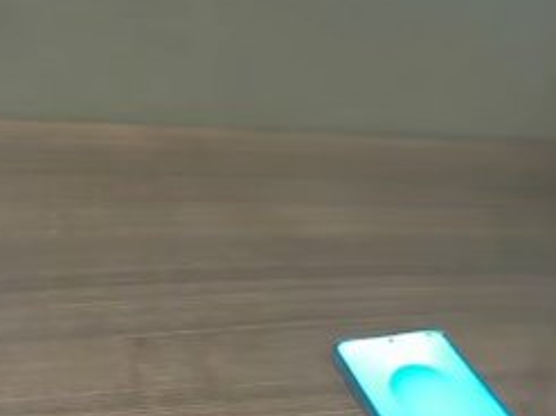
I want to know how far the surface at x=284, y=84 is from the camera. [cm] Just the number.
64.5
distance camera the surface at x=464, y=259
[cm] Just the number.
51.9
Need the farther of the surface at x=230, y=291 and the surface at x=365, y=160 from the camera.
surface at x=365, y=160
